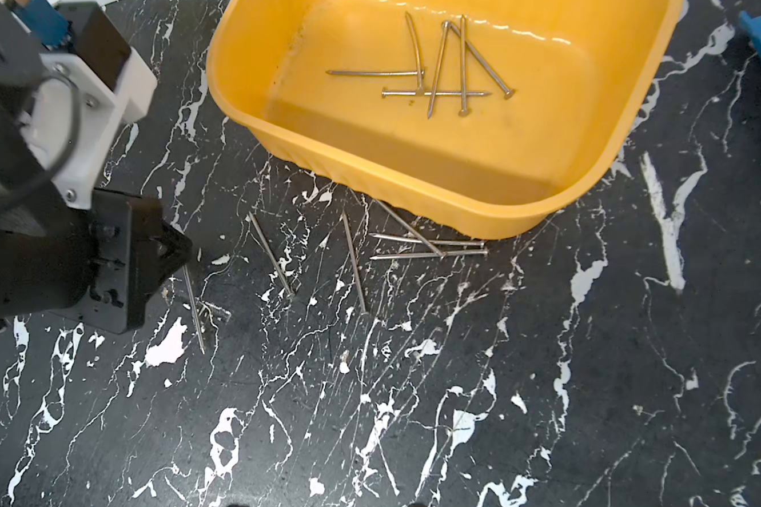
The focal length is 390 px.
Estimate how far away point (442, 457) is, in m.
0.232
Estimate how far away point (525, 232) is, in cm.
24.4
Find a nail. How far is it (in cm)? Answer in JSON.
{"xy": [420, 234], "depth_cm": 26.2}
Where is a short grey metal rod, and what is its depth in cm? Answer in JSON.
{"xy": [248, 215], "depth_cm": 30.0}
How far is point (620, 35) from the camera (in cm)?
22.1
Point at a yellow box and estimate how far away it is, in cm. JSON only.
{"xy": [573, 22], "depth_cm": 24.3}
